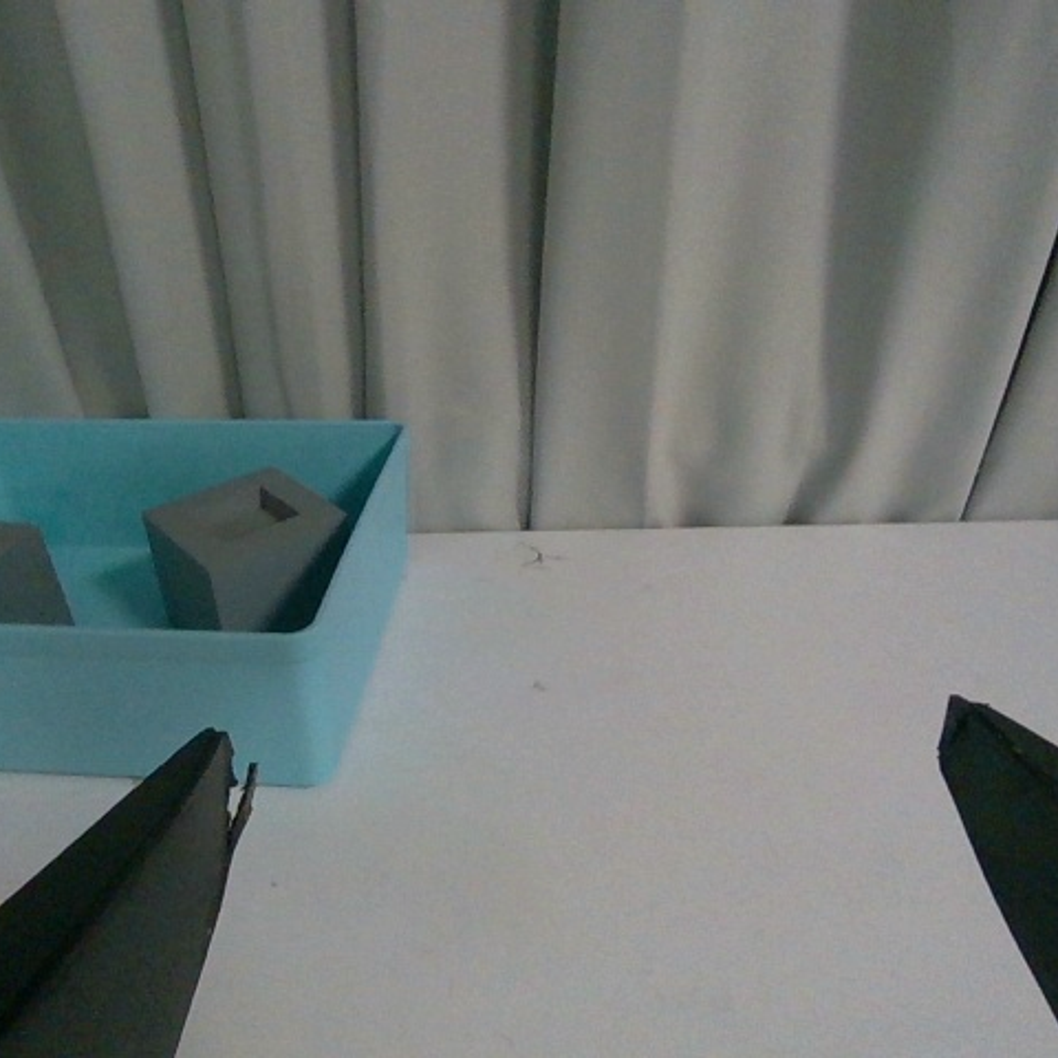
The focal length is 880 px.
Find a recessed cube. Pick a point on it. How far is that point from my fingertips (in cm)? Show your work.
Where the fingertips would meet: at (550, 736), depth ≈ 10.0 cm
Recessed cube: at (239, 545), depth ≈ 48.4 cm
Ahead = object depth − fingertip depth = 48.4 − 10.0 = 38.4 cm
Right of the fingertips ≈ -14.1 cm
Down from the fingertips ≈ -1.9 cm
Straight-line distance = √(ahead² + right² + down²) = √(38.4² + (-14.1)² + (-1.9)²) = 41.0 cm
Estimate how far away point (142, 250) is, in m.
0.533
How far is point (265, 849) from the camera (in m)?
0.416
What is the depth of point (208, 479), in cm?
60.8
